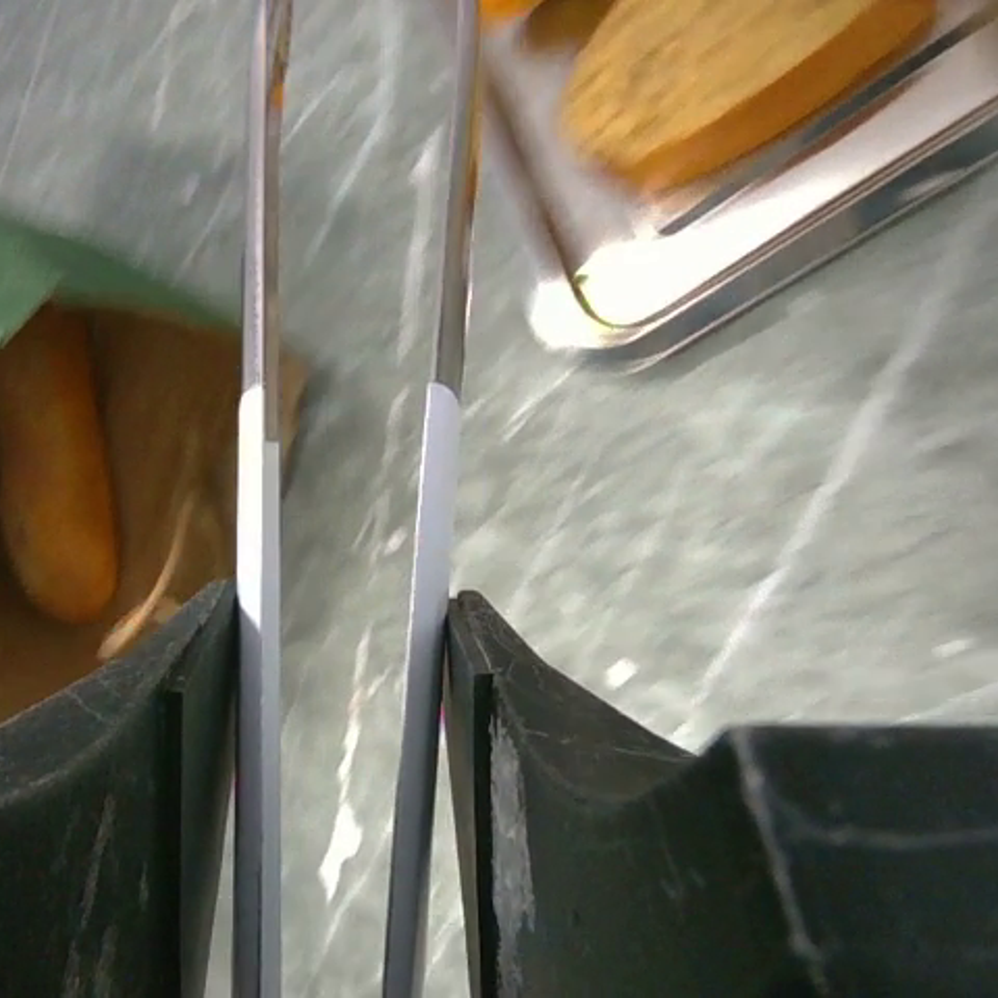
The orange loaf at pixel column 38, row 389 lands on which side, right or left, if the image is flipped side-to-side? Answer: Right
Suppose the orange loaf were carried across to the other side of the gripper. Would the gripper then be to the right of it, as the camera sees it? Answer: No
